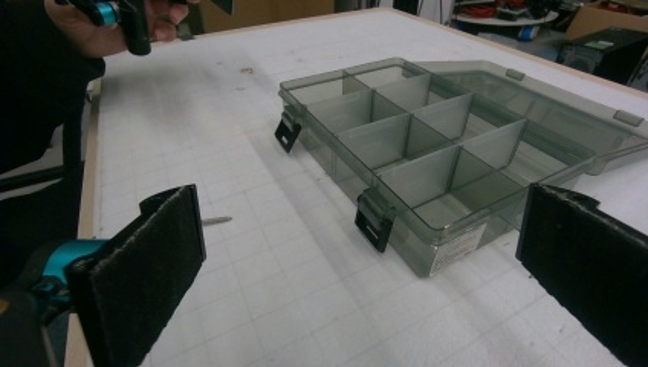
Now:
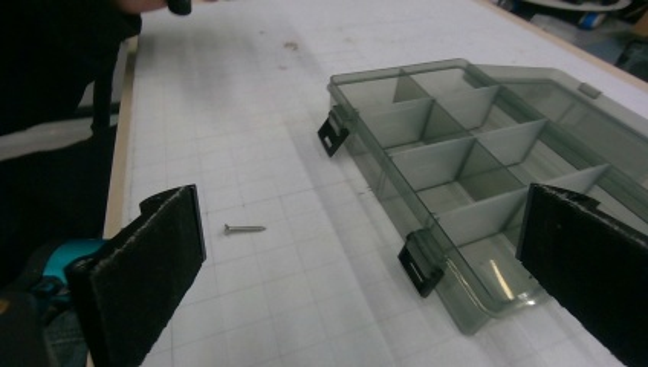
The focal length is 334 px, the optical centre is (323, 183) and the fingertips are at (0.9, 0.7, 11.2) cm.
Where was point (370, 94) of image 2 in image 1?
[318, 94]
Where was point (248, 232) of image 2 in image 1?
[216, 223]
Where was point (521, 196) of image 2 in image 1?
[455, 152]
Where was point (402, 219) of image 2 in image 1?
[355, 190]
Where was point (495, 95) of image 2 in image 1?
[430, 83]
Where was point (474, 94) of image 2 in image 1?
[410, 82]
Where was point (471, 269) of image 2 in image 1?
[416, 214]
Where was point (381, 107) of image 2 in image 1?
[328, 102]
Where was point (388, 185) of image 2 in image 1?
[340, 163]
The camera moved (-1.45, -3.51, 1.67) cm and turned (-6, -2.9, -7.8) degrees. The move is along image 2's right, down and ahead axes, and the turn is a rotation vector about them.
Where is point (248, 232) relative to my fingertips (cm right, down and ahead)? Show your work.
In image 1: (216, 223)
Lens distortion: small
Without the rotation = (216, 223) rotated by (6, 2.9, 7.8) degrees = (233, 174)
Parallax in y = 174 − 232 = -58 px
Pixels from centre = 174 − 183 = -9 px
Depth = (focal length × move down − pixels from centre × move ahead) / parallax = (334 × (-3.51) − (-9) × 1.67) / (-58) = (-1172.34 − (-15.03)) / (-58) = -1157.31 / (-58) = 20.0 cm
Right of the camera = (x − centre x) × depth / focal length = (248 − 323) × 20.0 / 334 = -4.5 cm
Down from the camera = (y − centre y) × depth / focal length = (232 − 183) × 20.0 / 334 = 2.9 cm
From the fingertips = (right, down, depth) − fingertips = (-4.5, 2.9, 20.0) − (0.9, 0.7, 11.2) = (-5.4, 2.2, 8.8) cm
If I closed now, would that point be between the fingertips? no
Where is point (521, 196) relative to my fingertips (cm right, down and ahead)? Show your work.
In image 1: (455, 152)
Lens distortion: small
Without the rotation = (455, 152) rotated by (6, 2.9, 7.8) degrees = (482, 135)
Parallax in y = 135 − 196 = -61 px
Pixels from centre = 135 − 183 = -48 px
Depth = (focal length × move down − pixels from centre × move ahead) / parallax = (334 × (-3.51) − (-48) × 1.67) / (-61) = (-1172.34 − (-80.16)) / (-61) = -1092.18 / (-61) = 17.9 cm
Right of the camera = (x − centre x) × depth / focal length = (521 − 323) × 17.9 / 334 = 10.6 cm
Down from the camera = (y − centre y) × depth / focal length = (196 − 183) × 17.9 / 334 = 0.7 cm
From the fingertips = (right, down, depth) − fingertips = (10.6, 0.7, 17.9) − (0.9, 0.7, 11.2) = (9.7, 0.0, 6.7) cm
If I closed now, would that point be between the fingertips? no
